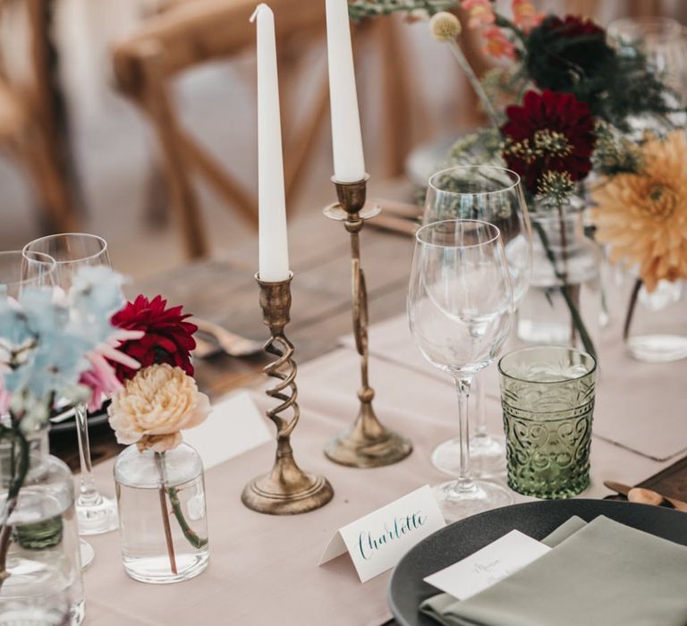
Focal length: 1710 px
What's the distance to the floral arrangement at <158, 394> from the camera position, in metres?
0.998 m
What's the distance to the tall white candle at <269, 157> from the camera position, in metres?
1.058 m
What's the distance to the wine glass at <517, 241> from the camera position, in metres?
1.186 m
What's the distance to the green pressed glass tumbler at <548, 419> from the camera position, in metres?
1.116 m
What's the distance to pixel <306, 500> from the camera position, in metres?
1.150 m
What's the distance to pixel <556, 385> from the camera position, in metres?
1.126 m
